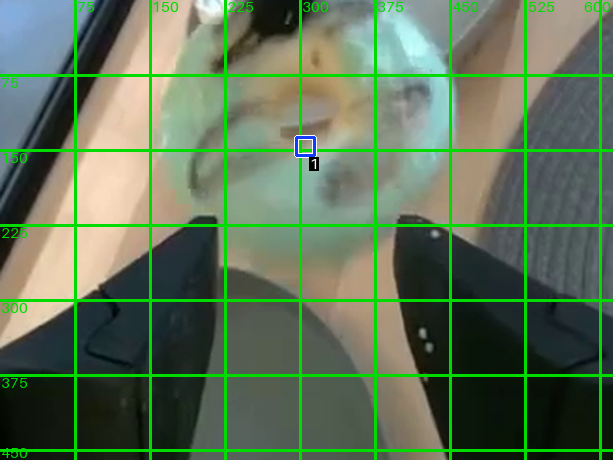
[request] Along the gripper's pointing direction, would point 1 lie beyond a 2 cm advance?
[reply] Yes.
